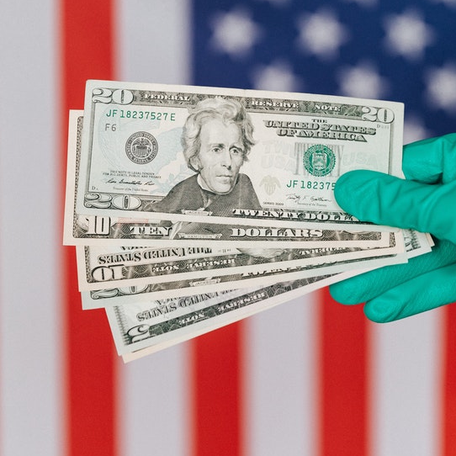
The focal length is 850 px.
How far into the scene is the fan of banknotes, counting from the camera?
a) 60.7cm b) 27.8cm c) 89.6cm d) 41.1cm
Answer: d) 41.1cm
